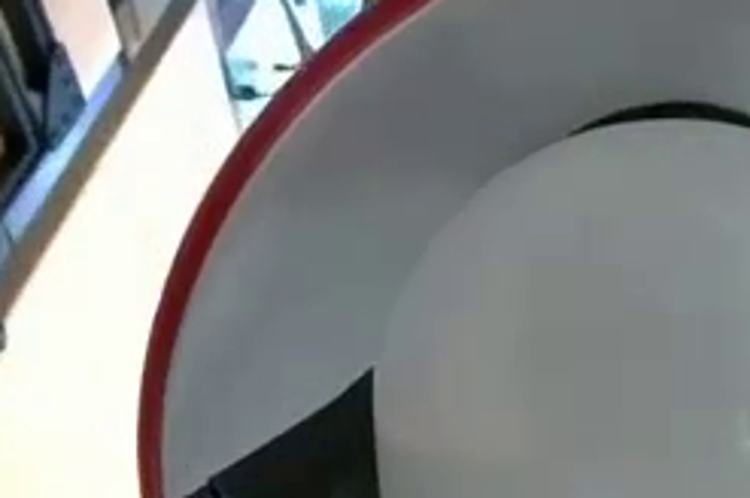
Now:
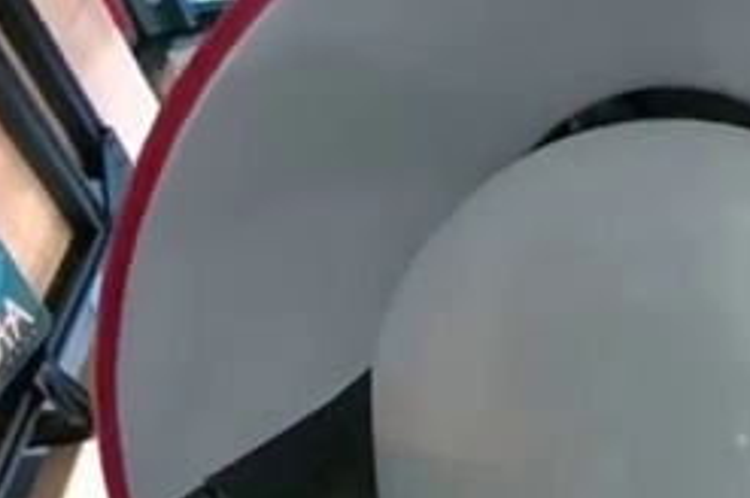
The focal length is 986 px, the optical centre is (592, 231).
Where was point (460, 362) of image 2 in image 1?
moved
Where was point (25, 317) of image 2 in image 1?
out of view
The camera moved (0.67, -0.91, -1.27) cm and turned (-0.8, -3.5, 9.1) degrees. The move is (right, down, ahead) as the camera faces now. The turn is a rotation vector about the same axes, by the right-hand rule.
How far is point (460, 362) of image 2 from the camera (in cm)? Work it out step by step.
Match in image 1: it moved, so can't triangulate
Depth ≈ 8.0 cm
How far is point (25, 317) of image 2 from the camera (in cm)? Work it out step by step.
Match in image 1: out of view, so can't triangulate
Depth ≈ 65.8 cm
